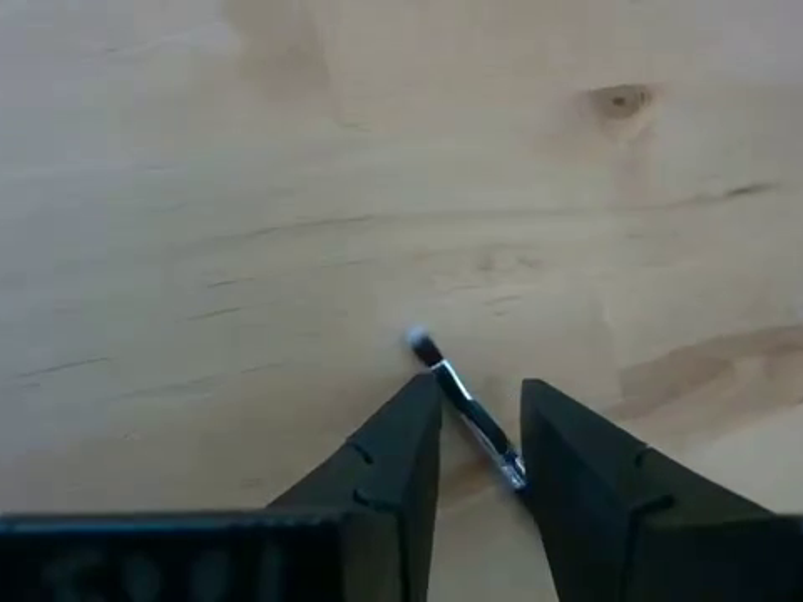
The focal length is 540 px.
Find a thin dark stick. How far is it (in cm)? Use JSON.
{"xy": [462, 402], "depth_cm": 11.1}
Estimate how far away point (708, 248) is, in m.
0.130
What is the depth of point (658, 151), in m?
0.128
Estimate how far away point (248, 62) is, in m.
0.103
